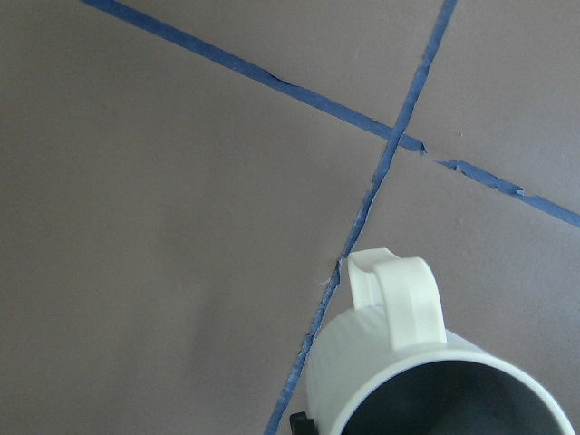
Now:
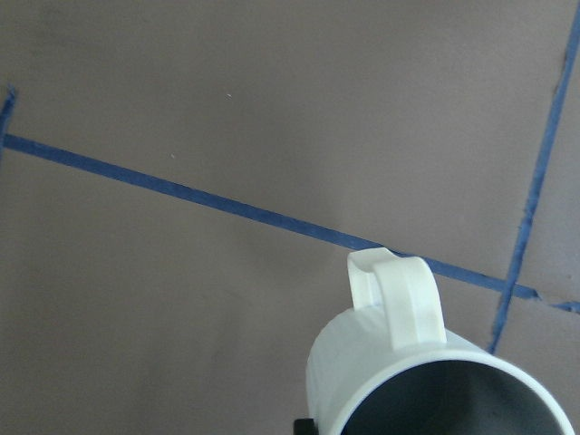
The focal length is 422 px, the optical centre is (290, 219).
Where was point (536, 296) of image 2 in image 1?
[423, 150]
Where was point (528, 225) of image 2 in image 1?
[424, 73]
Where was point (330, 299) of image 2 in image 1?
[206, 120]
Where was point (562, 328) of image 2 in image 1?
[444, 187]
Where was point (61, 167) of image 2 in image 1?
out of view
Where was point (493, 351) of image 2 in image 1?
[372, 200]
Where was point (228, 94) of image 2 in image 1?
out of view
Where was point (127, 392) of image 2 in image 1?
out of view
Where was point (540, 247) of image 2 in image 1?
[433, 99]
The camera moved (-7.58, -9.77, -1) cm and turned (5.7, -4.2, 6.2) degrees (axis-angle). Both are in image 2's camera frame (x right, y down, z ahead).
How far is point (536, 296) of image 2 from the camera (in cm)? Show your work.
In image 1: (423, 150)
Lens distortion: small
With the camera's turn undone = (423, 150) rotated by (-5.7, 4.2, -6.2) degrees = (450, 176)
Disparity in y = 176 - 296 = -120 px
Pixels from centre = 176 - 219 = -43 px
Depth = (focal length * move down - pixels from centre * move ahead) / disparity = (422 * (-9.77) - (-43) * (-1)) / (-120) = (-4122.94 - 43) / (-120) = -4165.94 / (-120) = 34.7 cm
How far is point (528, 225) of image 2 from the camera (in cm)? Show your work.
In image 1: (424, 73)
Lens distortion: small
With the camera's turn undone = (424, 73) rotated by (-5.7, 4.2, -6.2) degrees = (440, 101)
Disparity in y = 101 - 225 = -124 px
Pixels from centre = 101 - 219 = -118 px
Depth = (focal length * move down - pixels from centre * move ahead) / disparity = (422 * (-9.77) - (-118) * (-1)) / (-124) = (-4122.94 - 118) / (-124) = -4240.94 / (-124) = 34.2 cm
